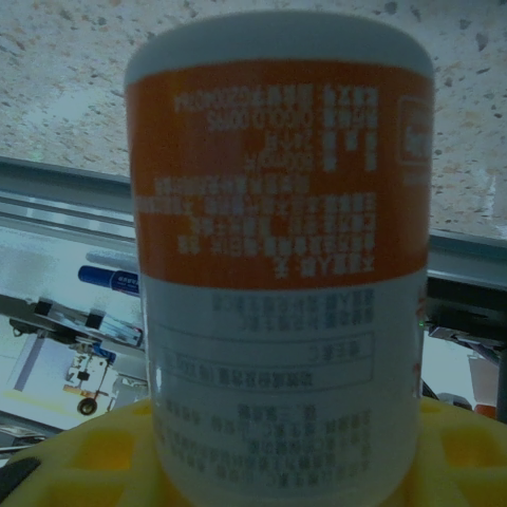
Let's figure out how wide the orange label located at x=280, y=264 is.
1.0 inches.
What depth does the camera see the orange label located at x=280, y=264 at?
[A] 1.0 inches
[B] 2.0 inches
B
